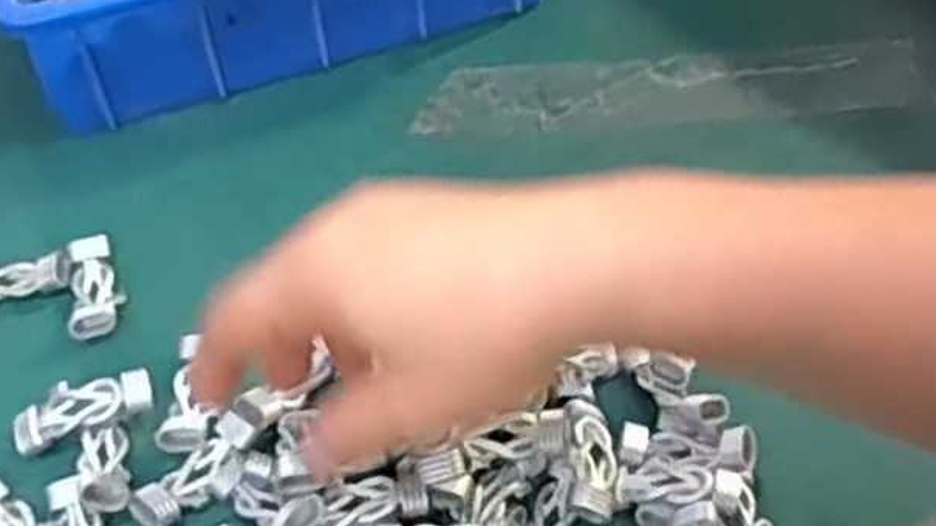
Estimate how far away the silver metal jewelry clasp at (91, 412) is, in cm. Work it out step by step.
Edges: (12, 433), (151, 380)
Physical size ≈ 5.0 cm
Size in the image = √((151 - 12)² + (433 - 380)²) = 149 px
Focal length ≈ 1120 px
Distance from the camera = focal length × physical size / size in the image = 1120 × 5.0 / 149 = 37.6 cm
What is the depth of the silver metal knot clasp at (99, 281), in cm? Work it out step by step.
Edges: (96, 234), (97, 340)
Physical size ≈ 3.9 cm
Size in the image = √((97 - 96)² + (340 - 234)²) = 106 px
Distance from the camera = focal length × physical size / size in the image = 1120 × 3.9 / 106 = 41.2 cm
